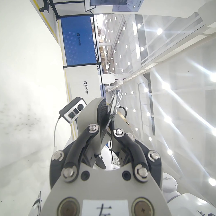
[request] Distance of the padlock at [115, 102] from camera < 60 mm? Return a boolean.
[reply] false
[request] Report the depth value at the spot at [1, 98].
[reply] 175 mm
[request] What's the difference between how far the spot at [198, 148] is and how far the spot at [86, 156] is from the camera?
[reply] 3791 mm
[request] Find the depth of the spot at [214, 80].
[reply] 3156 mm
